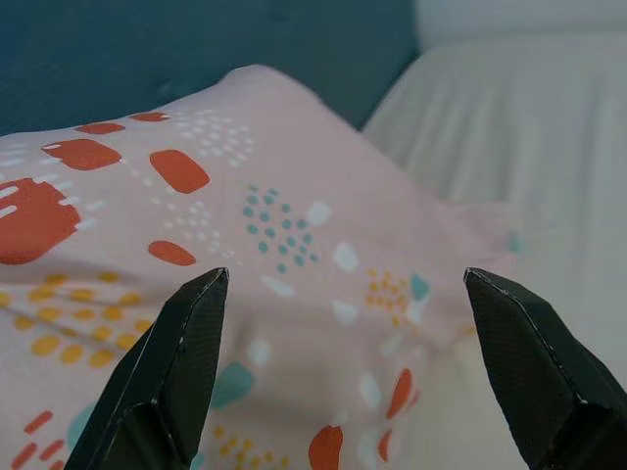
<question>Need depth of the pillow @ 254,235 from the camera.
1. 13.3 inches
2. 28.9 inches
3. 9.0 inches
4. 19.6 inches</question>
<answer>3.</answer>
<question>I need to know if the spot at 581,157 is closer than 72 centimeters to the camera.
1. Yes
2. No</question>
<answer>1.</answer>
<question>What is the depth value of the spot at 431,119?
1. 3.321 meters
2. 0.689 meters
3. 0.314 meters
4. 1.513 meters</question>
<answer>2.</answer>
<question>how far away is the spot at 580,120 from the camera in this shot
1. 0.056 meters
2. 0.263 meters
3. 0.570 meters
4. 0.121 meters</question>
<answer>3.</answer>
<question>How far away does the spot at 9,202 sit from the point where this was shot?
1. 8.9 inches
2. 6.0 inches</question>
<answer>2.</answer>
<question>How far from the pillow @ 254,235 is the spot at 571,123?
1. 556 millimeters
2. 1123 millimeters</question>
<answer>1.</answer>
